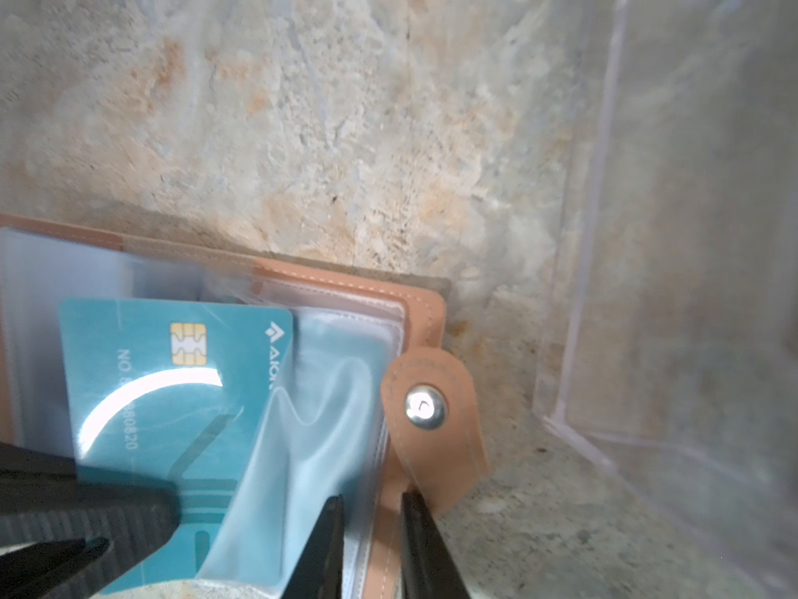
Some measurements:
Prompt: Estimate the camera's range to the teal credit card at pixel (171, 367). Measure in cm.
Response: 9.0

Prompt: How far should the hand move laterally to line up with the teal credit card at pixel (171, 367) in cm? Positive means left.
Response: +5.5

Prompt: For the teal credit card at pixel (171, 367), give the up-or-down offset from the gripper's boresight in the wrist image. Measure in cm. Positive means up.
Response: +3.7

